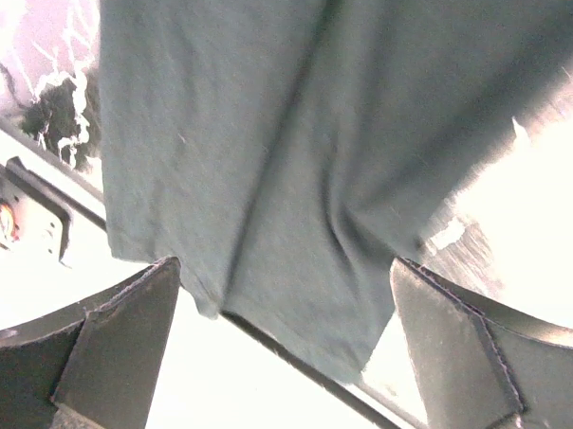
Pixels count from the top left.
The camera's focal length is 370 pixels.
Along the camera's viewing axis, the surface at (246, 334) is 32 cm out.
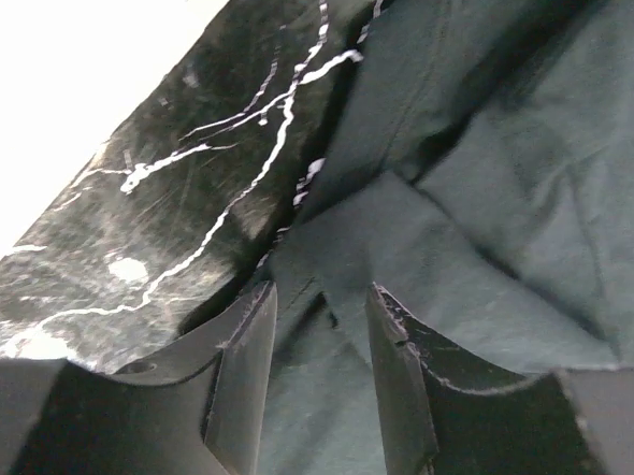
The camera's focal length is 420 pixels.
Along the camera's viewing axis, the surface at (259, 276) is 15 cm out.
